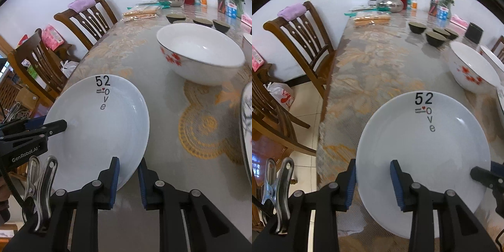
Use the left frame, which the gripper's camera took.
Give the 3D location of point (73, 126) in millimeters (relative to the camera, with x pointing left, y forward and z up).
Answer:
(82, 173, 0)

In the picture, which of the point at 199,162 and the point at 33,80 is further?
the point at 33,80

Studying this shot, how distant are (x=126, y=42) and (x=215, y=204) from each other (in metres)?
0.349

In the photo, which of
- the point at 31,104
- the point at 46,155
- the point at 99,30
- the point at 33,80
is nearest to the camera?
the point at 46,155

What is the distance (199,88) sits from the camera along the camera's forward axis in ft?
0.469

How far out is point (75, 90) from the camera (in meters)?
0.177

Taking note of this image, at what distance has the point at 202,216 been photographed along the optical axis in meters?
0.041

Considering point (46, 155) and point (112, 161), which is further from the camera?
point (46, 155)

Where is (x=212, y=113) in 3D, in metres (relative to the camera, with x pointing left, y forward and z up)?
(-0.112, 0.125, 0.017)

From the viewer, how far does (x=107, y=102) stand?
0.164 m

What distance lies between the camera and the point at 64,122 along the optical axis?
16.9 cm

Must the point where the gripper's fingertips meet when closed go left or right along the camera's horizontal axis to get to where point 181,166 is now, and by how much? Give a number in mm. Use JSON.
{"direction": "right", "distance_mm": 56}

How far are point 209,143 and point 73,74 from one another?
1.015ft

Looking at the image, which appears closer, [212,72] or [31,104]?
[212,72]

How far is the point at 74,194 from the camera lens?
67mm

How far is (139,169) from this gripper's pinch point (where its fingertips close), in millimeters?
31

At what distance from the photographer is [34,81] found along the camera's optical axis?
39.7 cm

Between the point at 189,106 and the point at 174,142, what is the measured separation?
0.053 m

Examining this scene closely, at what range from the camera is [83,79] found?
172 mm

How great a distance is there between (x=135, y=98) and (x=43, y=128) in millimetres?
121

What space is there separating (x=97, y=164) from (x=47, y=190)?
8.4 cm

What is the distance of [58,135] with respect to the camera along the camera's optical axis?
172 millimetres

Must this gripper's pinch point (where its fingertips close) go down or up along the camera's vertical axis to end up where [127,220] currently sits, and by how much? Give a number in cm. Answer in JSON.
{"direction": "down", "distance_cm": 6.9}

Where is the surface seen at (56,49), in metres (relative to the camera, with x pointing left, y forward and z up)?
(0.886, 1.087, 0.985)

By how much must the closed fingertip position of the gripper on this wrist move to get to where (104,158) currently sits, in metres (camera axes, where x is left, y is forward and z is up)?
(0.031, 0.013, 0.001)

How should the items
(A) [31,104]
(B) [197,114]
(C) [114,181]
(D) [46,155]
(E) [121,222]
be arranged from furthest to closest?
(A) [31,104], (D) [46,155], (B) [197,114], (E) [121,222], (C) [114,181]

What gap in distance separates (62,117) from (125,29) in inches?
13.22
